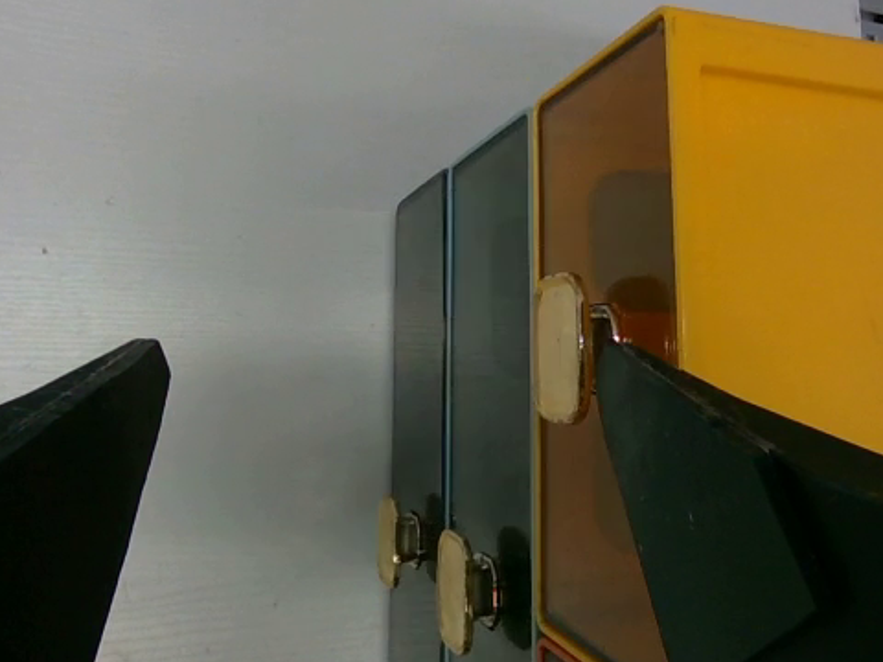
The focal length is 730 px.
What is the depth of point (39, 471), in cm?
9.6
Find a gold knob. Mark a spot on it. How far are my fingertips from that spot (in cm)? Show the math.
Where the fingertips would meet: pixel (376, 356), depth ≈ 14.9 cm
Gold knob: pixel (466, 574), depth ≈ 24.3 cm
Forward = object depth - fingertip depth = 24.3 - 14.9 = 9.4 cm
Right of the fingertips ≈ 3.0 cm
Down from the fingertips ≈ 8.7 cm
Distance = √(forward² + right² + down²) = √(9.4² + 3.0² + 8.7²) = 13.2 cm
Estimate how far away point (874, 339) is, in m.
0.172
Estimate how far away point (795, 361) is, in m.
0.165
